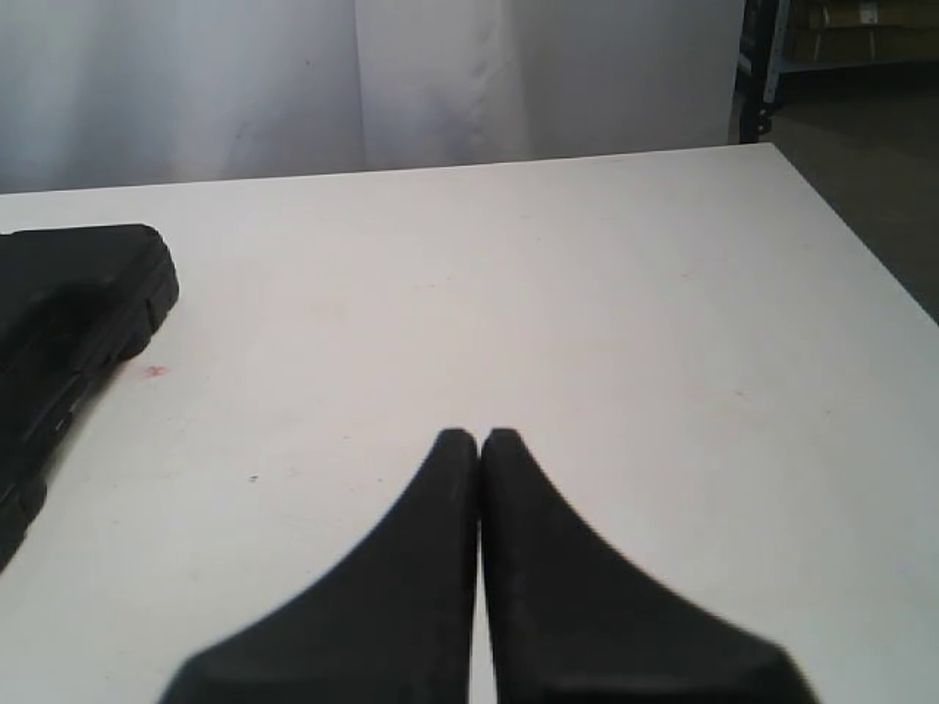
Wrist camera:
sideways offset the matte black plastic case at x=85, y=292 vs gripper
[a] right by 23 cm
[b] left by 23 cm
b
What's the distance from my viewpoint to the matte black plastic case at x=85, y=292?
[a] 88 cm
[b] 43 cm
b
